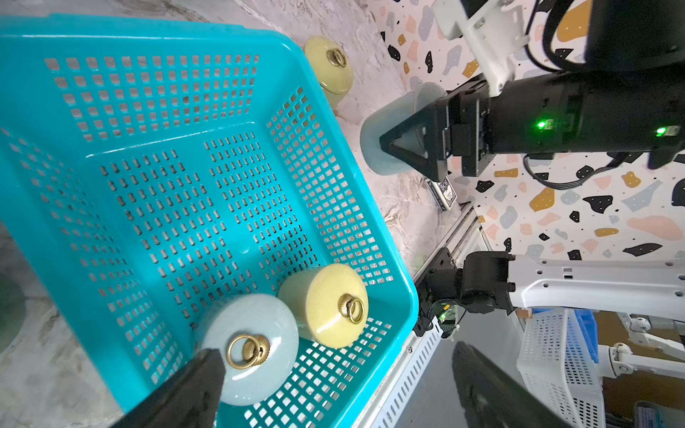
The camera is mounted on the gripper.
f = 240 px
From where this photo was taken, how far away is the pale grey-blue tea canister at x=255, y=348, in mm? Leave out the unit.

186

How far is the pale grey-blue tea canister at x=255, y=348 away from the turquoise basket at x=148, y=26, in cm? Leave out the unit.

24.2

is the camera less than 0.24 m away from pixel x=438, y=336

No.

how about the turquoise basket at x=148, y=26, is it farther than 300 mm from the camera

No.

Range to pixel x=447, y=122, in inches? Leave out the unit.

7.9

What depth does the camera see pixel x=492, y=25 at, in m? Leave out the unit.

0.192

